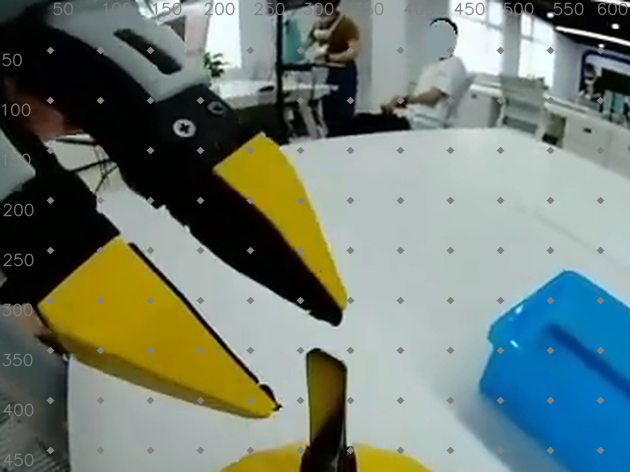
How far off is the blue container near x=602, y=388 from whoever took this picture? It's roughly 0.182 meters from the lens.
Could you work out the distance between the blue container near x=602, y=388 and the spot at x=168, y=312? Roughly 0.283 meters in a straight line.
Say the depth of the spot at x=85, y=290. Looks like 0.055 meters.
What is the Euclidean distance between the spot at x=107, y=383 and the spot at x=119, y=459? Straight line: 0.067 meters.
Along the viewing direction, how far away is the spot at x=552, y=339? Estimated at 0.233 meters.
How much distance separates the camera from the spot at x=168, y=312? Roughly 0.060 meters from the viewpoint.
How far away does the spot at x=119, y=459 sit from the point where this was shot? 0.161 meters.
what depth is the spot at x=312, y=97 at Estimated at 2.110 meters.
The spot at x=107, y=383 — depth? The spot at x=107, y=383 sits about 0.213 meters away.
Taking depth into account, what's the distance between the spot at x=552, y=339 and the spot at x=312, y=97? roughly 2.110 meters
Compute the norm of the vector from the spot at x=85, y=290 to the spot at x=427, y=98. ~2.090 meters
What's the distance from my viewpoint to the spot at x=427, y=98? Roughly 1.866 meters.
